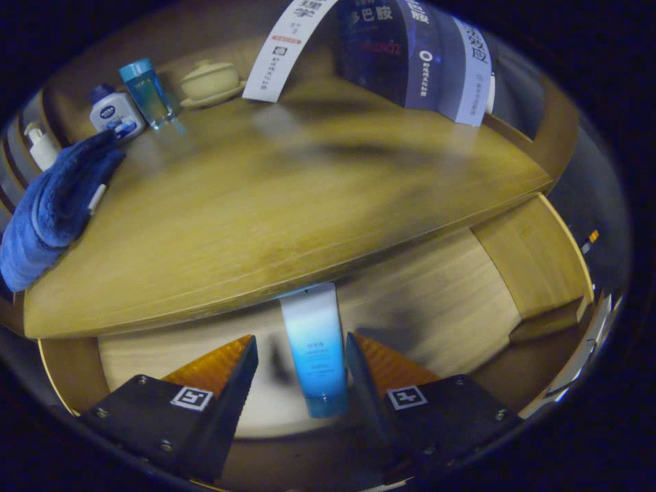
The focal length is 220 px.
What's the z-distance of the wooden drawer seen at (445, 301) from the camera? 7.1 in
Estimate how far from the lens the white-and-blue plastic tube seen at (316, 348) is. 5.7 in
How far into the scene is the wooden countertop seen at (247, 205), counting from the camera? 3.6 in
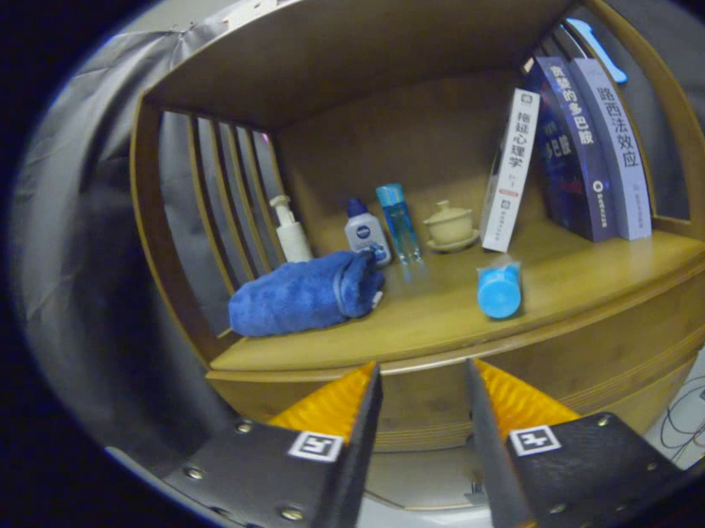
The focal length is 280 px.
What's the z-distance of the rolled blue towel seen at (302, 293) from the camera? 10.5 in
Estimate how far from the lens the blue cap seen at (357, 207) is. 17.7 in
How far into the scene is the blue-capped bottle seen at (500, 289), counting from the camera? 6.6 in
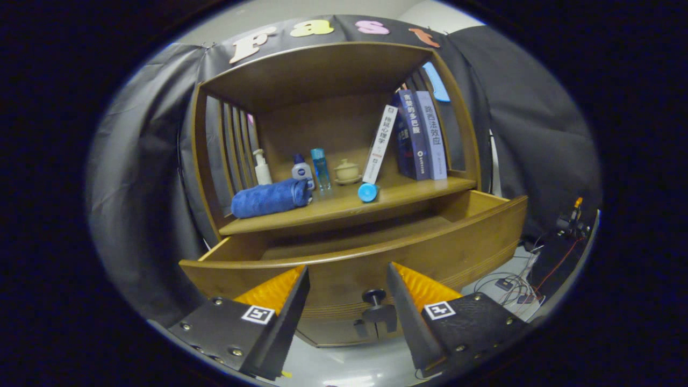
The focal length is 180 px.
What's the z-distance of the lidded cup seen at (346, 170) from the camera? 20.1 in
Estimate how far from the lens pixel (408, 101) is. 13.8 in
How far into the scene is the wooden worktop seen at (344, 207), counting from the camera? 11.7 in
